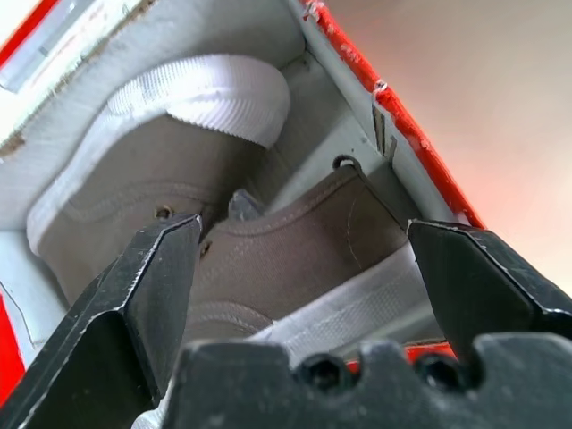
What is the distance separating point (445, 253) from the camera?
0.083m

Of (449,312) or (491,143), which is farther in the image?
(491,143)

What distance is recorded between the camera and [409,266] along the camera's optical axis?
0.106m

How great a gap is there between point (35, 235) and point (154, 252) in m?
0.135

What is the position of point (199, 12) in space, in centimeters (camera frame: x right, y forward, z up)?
(-3.1, 13.3, 7.6)

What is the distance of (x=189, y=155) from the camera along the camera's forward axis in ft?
0.460

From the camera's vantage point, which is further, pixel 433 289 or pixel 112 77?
pixel 112 77

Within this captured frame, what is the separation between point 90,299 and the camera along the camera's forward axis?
61 mm

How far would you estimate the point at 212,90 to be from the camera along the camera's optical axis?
0.133 m

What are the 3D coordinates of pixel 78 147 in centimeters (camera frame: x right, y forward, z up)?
(-9.0, 15.5, 2.9)

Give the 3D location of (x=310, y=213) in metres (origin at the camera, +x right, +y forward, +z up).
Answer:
(0.010, 0.125, 0.000)

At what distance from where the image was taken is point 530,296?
61mm

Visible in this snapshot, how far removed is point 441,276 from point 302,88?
0.381 feet

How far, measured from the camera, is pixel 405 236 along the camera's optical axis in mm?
117

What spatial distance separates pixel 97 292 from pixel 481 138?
144 mm

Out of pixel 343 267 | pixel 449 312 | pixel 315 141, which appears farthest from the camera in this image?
pixel 315 141

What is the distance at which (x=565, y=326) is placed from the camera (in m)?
0.058

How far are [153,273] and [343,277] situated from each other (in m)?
0.067

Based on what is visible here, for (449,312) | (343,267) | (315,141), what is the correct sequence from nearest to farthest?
1. (449,312)
2. (343,267)
3. (315,141)

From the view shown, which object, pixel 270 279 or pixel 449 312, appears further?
pixel 270 279

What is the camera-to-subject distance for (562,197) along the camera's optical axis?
0.130 metres

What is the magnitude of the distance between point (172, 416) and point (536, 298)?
62mm

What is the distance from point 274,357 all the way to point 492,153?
130 millimetres
